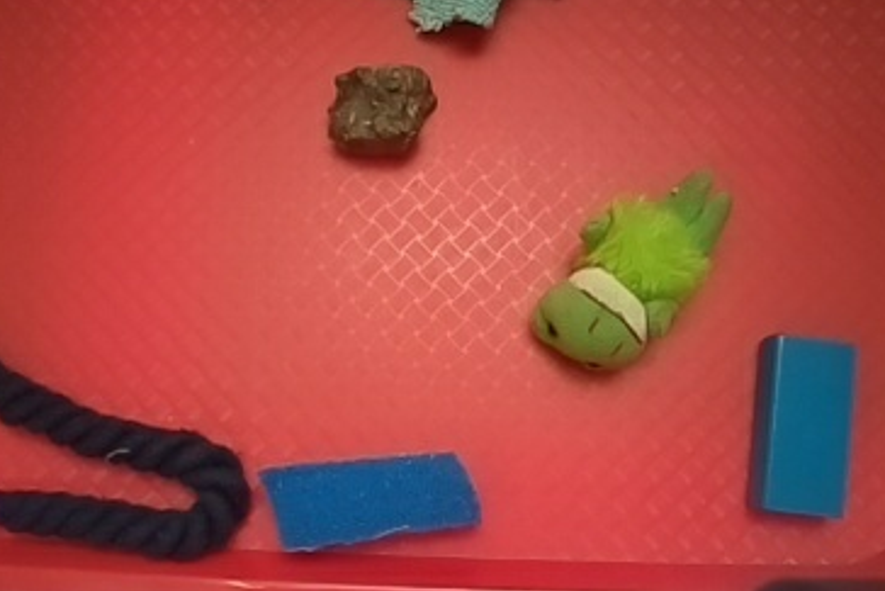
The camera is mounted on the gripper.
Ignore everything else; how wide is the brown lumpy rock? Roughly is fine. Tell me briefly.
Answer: It measures about 0.04 metres.
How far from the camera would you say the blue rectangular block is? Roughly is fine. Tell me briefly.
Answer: Approximately 0.28 metres.
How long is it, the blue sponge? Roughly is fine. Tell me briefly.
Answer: I'd say 0.07 metres.
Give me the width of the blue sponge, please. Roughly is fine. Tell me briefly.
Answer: Probably around 0.03 metres.
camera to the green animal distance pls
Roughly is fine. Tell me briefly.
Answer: I'd estimate 0.26 metres.
